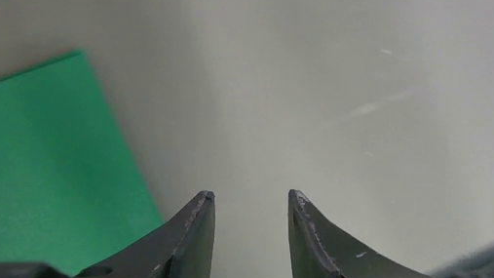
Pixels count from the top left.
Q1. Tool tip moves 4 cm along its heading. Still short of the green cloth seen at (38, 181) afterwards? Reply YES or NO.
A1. YES

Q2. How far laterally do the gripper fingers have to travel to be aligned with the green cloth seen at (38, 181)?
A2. Left: 16 cm

